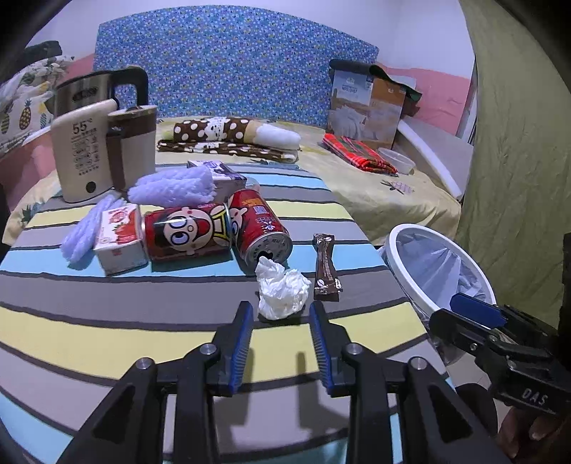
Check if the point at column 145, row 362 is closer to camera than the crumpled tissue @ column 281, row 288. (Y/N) Y
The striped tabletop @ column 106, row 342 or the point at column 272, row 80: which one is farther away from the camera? the point at column 272, row 80
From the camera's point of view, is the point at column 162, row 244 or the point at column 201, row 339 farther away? the point at column 162, row 244
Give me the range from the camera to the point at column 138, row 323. 14.6 cm
